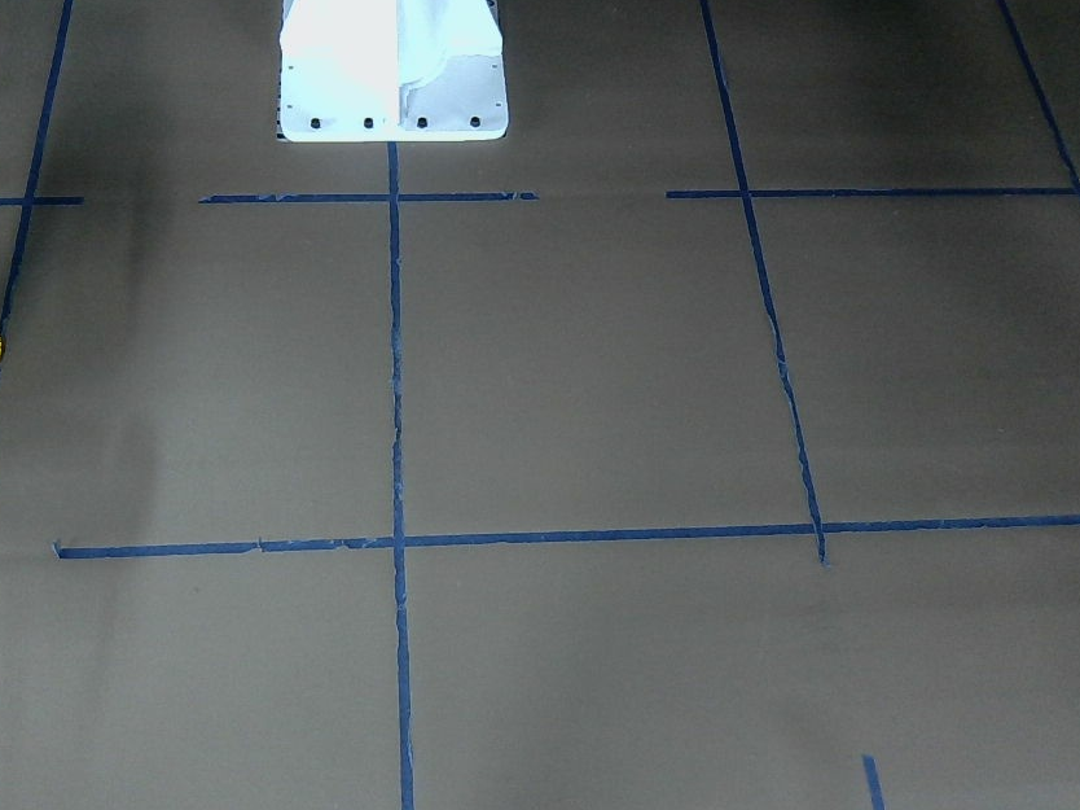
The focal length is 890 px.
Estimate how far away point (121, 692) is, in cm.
77.0
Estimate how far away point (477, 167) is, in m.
1.018
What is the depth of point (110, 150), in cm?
100.7
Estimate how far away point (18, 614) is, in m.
0.791
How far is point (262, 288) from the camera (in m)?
0.940
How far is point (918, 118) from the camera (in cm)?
107.4
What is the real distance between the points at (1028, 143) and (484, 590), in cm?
86.0
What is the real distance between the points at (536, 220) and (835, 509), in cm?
43.6
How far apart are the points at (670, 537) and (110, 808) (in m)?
0.541
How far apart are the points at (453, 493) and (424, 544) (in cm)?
5.8
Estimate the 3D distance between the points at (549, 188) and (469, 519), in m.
0.404
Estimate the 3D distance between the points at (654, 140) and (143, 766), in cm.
85.0
